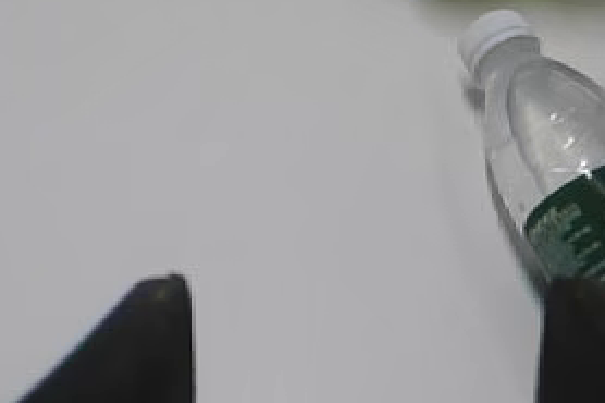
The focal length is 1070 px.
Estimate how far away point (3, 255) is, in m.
0.41
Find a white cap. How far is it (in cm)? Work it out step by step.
Position in the image: (501, 25)
Opposite edges: (461, 56), (522, 17)
Size in pixels = sqrt((522 - 461)^2 + (56 - 17)^2) = 72 px
Physical size: about 3.0 cm
Depth = focal length * physical size / size in pixels = 1070 * 3.0 / 72 = 44.6 cm
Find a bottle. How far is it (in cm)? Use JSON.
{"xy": [588, 188], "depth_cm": 37.7}
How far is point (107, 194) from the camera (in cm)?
42.9
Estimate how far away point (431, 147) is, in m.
0.45
